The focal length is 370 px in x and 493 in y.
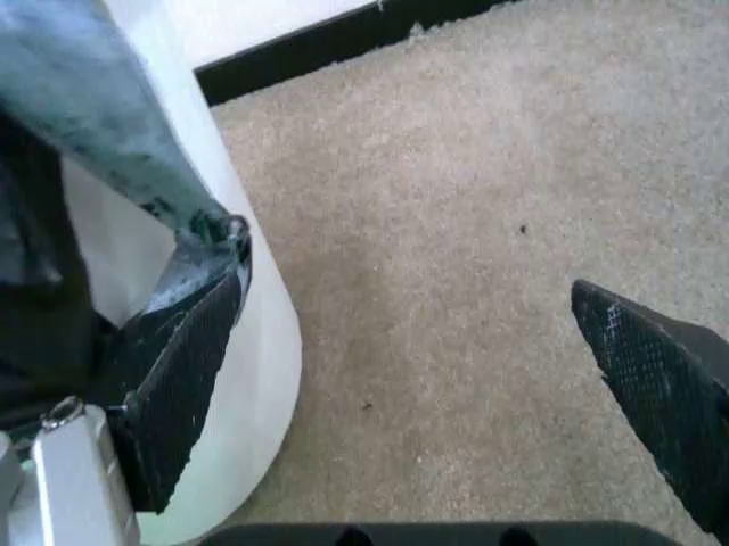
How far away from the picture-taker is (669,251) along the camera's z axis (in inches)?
11.96

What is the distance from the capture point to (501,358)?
0.300 metres

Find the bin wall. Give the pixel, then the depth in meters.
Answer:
[256, 342], 0.268 meters

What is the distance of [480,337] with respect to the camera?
1.030 ft

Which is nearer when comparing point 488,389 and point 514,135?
point 488,389

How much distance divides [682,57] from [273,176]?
0.487 m

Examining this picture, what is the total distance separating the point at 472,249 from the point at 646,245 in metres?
0.144

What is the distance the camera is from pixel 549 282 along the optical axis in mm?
321

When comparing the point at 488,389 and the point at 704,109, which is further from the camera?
the point at 704,109

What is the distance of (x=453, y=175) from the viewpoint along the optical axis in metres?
0.409

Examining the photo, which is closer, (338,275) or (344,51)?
(338,275)

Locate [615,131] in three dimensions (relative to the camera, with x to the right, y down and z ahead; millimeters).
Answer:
(266, -112, 379)

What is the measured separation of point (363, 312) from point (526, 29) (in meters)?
0.383

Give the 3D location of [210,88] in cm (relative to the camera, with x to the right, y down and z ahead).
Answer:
(-24.8, -23.1, 60.6)

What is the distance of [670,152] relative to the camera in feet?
1.145

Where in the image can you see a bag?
(91, 92)

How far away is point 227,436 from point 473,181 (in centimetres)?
30.3

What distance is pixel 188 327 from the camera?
86 mm

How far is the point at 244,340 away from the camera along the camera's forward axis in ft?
0.842
